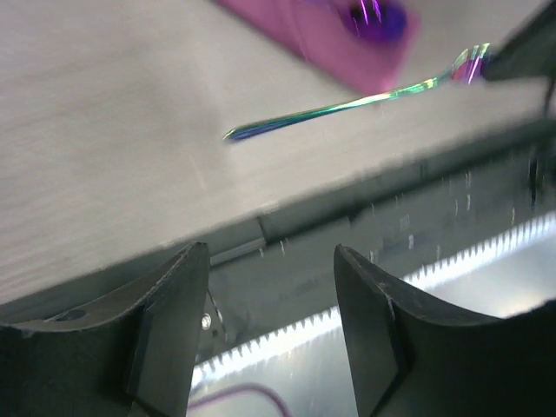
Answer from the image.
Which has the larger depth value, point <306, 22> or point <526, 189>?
Point <526, 189>.
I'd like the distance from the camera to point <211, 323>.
352mm.
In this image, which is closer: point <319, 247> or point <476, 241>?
Point <319, 247>.
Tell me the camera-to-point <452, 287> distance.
443mm.
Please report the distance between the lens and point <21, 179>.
269mm.
